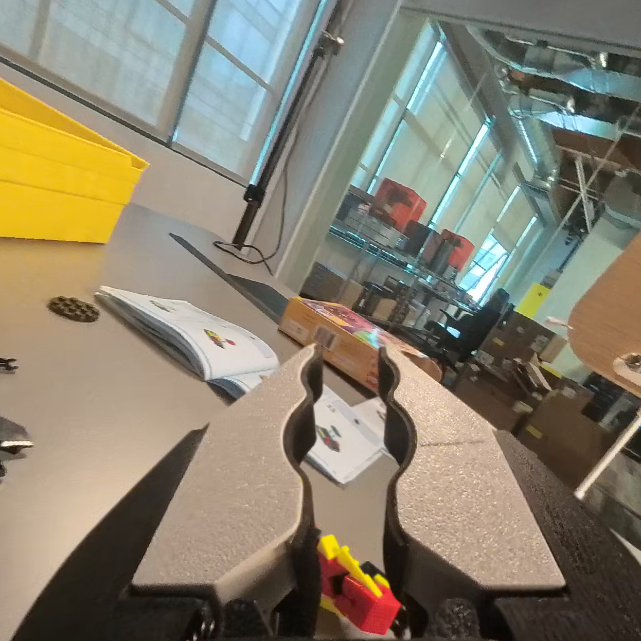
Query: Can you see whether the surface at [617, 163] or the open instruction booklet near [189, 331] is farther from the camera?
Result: The surface at [617, 163].
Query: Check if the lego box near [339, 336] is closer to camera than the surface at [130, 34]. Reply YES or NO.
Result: YES.
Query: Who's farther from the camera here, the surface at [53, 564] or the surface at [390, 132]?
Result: The surface at [390, 132].
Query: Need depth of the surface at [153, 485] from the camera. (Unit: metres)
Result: 0.080 m.
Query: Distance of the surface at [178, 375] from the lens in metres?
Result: 0.312 m.
